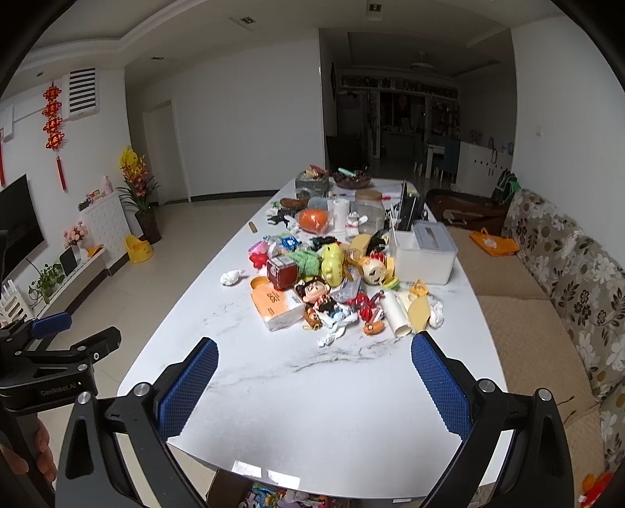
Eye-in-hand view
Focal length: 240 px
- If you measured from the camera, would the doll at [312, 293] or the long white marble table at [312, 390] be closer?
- The long white marble table
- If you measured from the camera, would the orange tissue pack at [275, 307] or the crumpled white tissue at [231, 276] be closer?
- The orange tissue pack
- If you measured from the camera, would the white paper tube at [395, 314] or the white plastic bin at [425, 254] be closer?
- The white paper tube
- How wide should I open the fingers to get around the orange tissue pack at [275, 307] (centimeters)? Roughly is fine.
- Approx. 9 centimeters
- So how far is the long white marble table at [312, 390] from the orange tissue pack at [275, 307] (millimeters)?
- Approx. 194 millimeters
